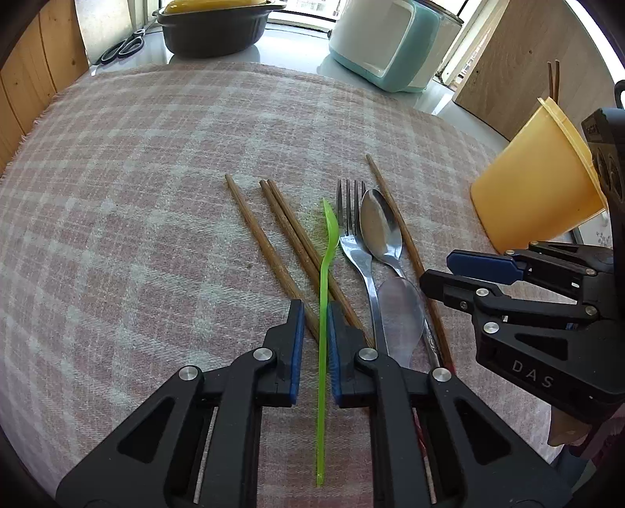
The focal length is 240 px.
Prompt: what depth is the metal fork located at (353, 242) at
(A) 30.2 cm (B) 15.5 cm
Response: (B) 15.5 cm

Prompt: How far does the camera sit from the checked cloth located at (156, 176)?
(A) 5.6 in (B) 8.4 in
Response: (A) 5.6 in

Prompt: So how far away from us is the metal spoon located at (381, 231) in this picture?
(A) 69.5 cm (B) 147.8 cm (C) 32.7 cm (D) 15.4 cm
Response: (D) 15.4 cm

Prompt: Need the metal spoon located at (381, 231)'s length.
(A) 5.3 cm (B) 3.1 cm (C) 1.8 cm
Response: (A) 5.3 cm

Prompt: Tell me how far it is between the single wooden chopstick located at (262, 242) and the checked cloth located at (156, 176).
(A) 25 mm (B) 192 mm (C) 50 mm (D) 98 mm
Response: (D) 98 mm

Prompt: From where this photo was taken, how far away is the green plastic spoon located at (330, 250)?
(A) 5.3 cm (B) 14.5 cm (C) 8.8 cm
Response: (B) 14.5 cm

